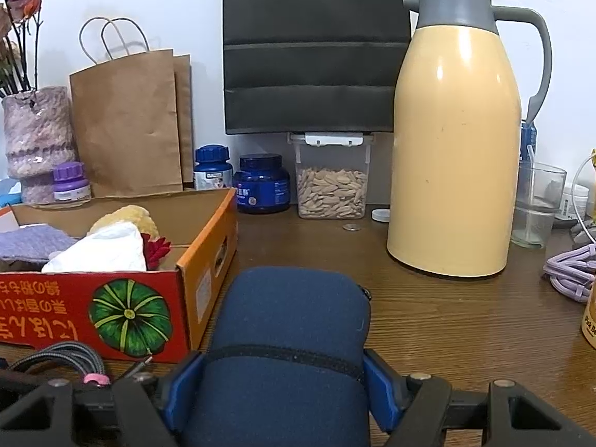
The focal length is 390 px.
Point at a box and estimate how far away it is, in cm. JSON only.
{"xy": [331, 162], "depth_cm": 51.8}
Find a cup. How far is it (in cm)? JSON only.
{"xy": [539, 193], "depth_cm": 40.7}
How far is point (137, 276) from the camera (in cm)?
22.0
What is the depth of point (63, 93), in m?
0.53
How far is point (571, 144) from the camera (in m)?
0.56
